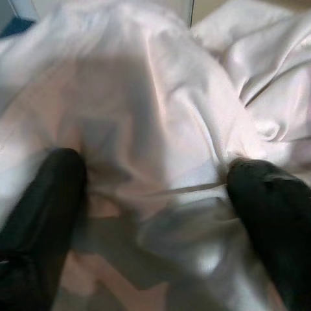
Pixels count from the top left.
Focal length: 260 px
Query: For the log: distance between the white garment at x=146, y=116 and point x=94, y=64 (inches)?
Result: approx 1.5 inches
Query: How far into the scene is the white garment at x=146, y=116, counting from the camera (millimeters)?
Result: 95 millimeters, roughly.
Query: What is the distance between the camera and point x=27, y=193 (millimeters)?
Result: Estimated at 71 millimeters.
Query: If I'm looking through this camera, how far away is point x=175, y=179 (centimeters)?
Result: About 9.0 centimeters.
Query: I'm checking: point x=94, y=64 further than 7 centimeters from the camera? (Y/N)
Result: Y.
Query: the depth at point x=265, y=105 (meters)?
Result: Depth: 0.120 meters.
